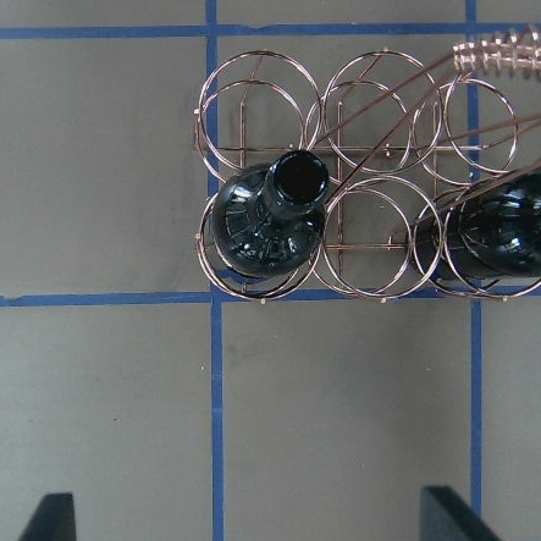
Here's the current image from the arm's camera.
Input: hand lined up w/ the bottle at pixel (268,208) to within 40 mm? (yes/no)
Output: No.
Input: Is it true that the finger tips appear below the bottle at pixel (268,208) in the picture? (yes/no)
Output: Yes.
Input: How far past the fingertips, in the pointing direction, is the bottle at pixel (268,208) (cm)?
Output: 13.4
